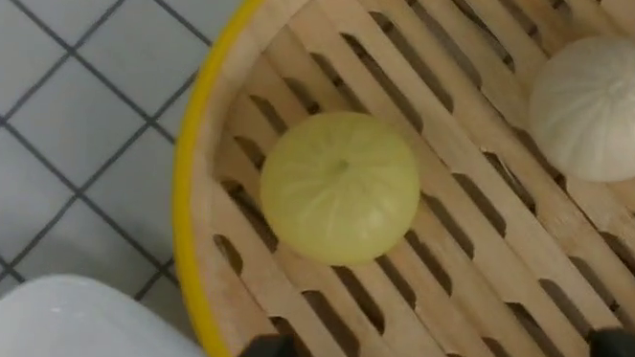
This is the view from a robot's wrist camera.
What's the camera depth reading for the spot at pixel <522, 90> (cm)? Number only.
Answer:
32.5
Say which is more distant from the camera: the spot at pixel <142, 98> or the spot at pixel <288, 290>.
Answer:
spot at pixel <142, 98>
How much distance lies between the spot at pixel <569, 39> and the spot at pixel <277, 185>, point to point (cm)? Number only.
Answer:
12.8
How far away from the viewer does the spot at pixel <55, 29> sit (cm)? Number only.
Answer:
39.9
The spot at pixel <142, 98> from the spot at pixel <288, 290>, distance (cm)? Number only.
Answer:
11.9
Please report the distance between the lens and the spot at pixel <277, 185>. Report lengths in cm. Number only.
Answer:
29.9
